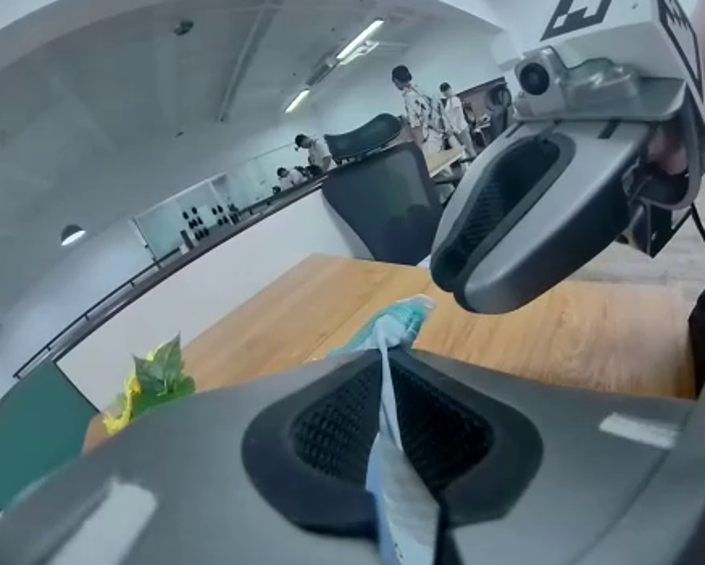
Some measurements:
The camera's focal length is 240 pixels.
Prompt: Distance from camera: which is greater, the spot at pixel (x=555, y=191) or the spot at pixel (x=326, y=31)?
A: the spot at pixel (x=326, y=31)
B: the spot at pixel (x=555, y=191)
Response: A

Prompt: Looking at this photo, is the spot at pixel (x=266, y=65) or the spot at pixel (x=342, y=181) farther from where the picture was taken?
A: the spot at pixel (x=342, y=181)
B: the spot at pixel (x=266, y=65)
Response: B

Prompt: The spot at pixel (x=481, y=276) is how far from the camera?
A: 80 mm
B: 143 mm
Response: A

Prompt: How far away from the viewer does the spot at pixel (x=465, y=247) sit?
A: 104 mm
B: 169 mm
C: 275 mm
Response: A

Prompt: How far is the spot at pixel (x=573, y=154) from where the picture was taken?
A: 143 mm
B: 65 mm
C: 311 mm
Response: B

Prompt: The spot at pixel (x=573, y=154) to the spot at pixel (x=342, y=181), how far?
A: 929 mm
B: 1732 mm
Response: A

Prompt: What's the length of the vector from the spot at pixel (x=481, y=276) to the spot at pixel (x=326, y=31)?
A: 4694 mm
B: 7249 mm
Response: A

